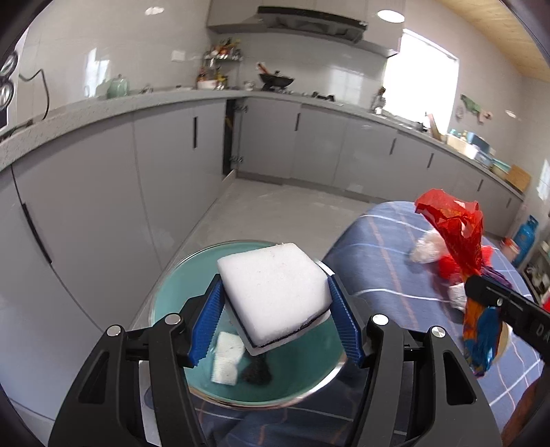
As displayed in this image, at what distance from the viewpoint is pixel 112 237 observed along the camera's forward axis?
0.493 m

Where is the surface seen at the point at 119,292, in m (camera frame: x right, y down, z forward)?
(-0.520, 0.222, 0.544)

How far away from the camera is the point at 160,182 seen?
0.699m

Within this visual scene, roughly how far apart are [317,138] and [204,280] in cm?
156.9

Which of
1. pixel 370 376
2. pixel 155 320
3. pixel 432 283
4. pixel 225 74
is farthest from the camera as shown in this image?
pixel 225 74

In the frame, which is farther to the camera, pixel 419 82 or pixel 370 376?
pixel 419 82

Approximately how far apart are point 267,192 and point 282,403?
1.654 m

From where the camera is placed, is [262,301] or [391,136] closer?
[262,301]

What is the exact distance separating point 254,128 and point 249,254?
5.528 feet

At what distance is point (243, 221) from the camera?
1.370 meters

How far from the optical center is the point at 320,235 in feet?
4.545

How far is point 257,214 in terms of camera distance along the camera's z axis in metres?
1.462

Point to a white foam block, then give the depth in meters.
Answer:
[275,289], 0.104 meters

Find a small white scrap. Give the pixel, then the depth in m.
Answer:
[225, 358], 0.322 m

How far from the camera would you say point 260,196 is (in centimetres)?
166.2

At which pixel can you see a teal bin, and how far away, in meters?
(172, 292), 0.235 meters

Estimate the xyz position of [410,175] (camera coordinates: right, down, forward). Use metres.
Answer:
(1.226, -0.464, 1.606)

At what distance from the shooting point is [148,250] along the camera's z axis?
27.90 inches

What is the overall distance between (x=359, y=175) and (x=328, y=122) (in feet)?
1.745

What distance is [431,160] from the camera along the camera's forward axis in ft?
4.848
